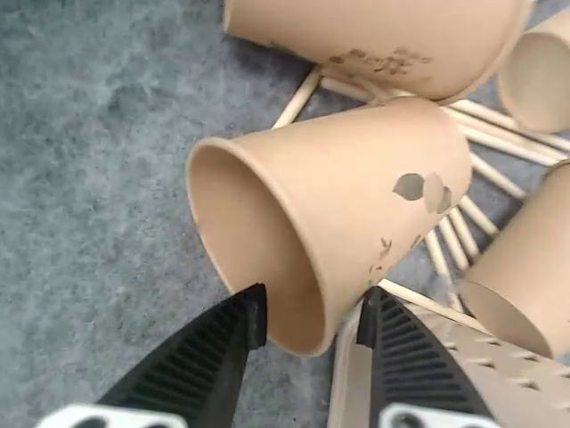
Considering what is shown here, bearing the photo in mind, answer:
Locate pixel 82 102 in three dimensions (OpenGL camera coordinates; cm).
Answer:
(-6.9, 3.6, -13.1)

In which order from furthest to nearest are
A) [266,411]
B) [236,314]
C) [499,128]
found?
[499,128], [266,411], [236,314]

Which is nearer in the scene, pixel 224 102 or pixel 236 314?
pixel 236 314

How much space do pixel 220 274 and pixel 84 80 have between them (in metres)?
0.083

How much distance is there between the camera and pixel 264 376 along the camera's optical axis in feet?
0.595

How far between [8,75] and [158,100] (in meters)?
0.044

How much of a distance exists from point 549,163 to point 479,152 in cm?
6.3

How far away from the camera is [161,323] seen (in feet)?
0.509

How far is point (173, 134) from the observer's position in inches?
5.74

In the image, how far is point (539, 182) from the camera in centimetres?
24.8

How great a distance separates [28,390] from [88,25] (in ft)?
0.407

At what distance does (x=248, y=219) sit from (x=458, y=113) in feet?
0.415

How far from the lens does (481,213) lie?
22.7 centimetres

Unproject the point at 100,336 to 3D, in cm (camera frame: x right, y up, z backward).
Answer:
(-7.0, -4.4, -14.6)

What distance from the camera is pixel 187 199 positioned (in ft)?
0.500

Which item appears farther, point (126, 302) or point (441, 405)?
point (126, 302)

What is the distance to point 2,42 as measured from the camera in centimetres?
11.9

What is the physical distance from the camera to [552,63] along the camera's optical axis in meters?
0.205

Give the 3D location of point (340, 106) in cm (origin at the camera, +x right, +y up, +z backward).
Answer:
(2.1, 4.8, -17.7)

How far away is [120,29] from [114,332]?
0.105 metres

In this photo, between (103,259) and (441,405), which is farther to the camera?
(103,259)

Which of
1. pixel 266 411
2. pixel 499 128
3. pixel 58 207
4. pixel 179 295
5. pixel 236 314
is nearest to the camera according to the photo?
pixel 236 314

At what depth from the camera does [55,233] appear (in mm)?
134
